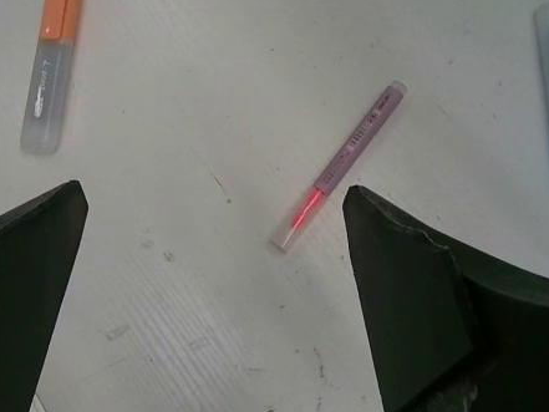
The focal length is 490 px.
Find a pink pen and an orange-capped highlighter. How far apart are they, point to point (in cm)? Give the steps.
Pink pen: at (392, 95), depth ≈ 28.7 cm
Orange-capped highlighter: at (50, 82), depth ≈ 31.5 cm
Offset across the image ≈ 21.3 cm
Depth offset = 31.5 - 28.7 = 2.8 cm
Distance = sqrt(offset across the image^2 + depth offset^2) = sqrt(21.3^2 + 2.8^2) = 21.5 cm
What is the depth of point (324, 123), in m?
0.294
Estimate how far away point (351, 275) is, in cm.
27.1
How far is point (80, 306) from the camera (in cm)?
28.5
